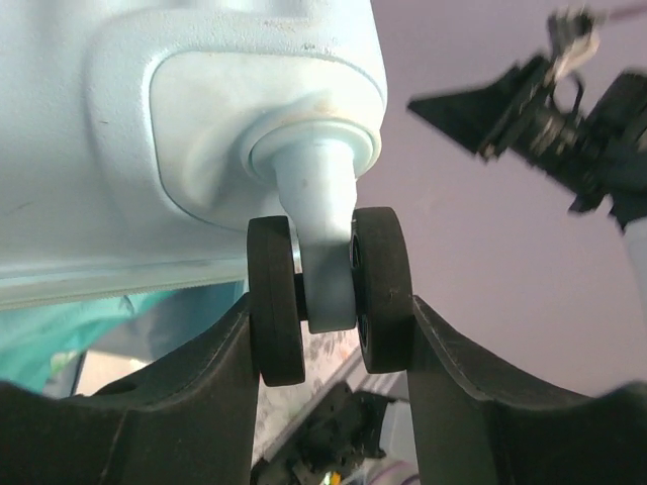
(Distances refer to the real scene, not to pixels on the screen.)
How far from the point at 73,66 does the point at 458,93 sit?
1.125 feet

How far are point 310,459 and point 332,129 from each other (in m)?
0.50

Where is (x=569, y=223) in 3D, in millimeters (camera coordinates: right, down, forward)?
(347, -26, 592)

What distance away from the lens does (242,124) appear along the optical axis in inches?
5.12

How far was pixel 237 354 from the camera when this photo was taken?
9.7 centimetres

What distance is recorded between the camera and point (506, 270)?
667mm

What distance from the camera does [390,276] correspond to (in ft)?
0.41

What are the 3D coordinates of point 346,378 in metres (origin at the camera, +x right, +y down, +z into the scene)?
(0.035, 0.206, 0.655)

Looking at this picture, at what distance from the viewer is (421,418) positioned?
104mm

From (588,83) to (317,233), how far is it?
22.24 inches

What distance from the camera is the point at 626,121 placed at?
0.37 m

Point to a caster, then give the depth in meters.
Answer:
[277, 298], 0.125 meters

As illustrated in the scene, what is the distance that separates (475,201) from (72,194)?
1.989 feet

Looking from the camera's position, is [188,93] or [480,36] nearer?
[188,93]

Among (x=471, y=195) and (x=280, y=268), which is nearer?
(x=280, y=268)

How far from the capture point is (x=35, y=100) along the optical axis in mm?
110

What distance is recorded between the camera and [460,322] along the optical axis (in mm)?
749
